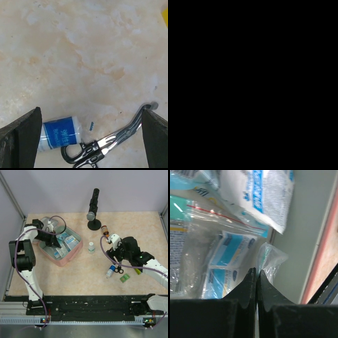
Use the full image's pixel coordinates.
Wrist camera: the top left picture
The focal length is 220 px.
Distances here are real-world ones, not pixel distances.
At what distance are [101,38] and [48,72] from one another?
0.084 m

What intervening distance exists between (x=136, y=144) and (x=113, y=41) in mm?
143

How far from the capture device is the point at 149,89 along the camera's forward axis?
297 mm

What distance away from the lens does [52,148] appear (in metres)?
0.261

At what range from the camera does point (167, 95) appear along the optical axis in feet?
0.981

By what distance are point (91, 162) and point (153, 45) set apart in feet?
0.595

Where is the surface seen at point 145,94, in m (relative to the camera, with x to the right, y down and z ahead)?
(0.086, 0.015, 0.296)

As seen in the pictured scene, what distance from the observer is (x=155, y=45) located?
0.300m

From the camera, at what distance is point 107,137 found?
0.944 feet

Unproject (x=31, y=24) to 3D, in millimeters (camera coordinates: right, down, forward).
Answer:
(-68, -78, 288)

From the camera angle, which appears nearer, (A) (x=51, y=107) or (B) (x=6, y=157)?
(B) (x=6, y=157)

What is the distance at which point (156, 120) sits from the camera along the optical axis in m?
0.116

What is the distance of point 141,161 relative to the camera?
0.959 feet

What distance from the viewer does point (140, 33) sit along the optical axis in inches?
11.78

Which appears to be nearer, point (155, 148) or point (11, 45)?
point (155, 148)

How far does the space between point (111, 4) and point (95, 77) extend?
0.103 m

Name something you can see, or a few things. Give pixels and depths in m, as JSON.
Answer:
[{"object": "blue-labelled bottle", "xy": [60, 132], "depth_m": 0.254}]

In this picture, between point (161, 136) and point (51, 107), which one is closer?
point (161, 136)
